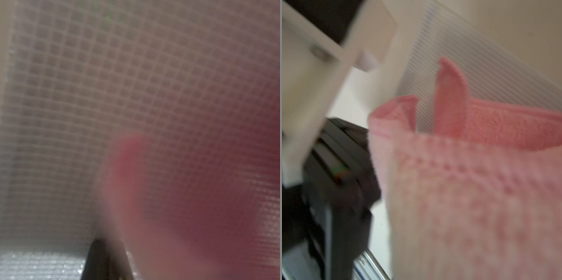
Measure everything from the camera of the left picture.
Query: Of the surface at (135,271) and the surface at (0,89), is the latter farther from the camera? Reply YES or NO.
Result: NO.
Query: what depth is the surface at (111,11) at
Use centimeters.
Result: 5.9
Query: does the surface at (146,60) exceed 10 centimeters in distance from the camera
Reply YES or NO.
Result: NO.
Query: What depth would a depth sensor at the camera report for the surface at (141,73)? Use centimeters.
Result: 7.0
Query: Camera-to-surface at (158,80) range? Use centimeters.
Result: 7.3
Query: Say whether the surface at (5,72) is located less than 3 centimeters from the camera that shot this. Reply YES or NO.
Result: NO.
